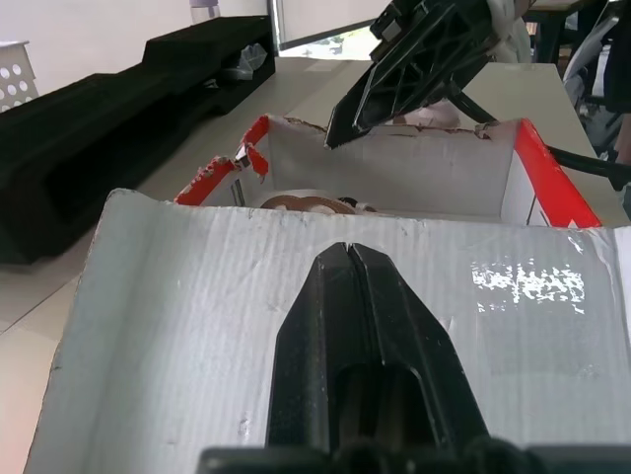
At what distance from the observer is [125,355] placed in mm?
111

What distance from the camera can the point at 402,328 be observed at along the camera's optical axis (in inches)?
2.50

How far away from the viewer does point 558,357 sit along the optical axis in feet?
0.358

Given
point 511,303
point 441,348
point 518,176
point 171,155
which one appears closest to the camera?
point 441,348

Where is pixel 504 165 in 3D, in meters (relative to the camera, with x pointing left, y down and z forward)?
(-0.129, -0.049, 0.264)

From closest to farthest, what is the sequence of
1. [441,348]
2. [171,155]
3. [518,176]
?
[441,348]
[518,176]
[171,155]

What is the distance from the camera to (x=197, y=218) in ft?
0.436

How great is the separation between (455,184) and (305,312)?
0.237 meters

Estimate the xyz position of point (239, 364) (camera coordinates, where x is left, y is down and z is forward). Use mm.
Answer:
(21, 36, 111)

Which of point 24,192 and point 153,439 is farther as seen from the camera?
point 24,192

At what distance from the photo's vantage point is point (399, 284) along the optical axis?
0.239 ft

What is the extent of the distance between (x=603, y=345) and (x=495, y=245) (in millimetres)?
40

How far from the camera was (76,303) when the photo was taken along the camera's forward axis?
0.348ft

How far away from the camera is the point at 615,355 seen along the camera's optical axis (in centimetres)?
10.7

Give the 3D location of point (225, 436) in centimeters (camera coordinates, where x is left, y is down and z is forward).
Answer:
(2.3, 5.3, 10.2)

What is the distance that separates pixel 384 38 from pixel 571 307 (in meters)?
0.155

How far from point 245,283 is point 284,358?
2.39 inches

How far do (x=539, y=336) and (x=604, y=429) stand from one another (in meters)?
0.026

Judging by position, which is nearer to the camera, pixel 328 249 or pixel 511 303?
pixel 328 249

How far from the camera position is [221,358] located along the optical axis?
0.112 meters

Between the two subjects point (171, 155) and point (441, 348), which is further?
point (171, 155)

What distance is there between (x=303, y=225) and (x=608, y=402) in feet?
0.323

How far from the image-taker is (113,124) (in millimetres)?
349
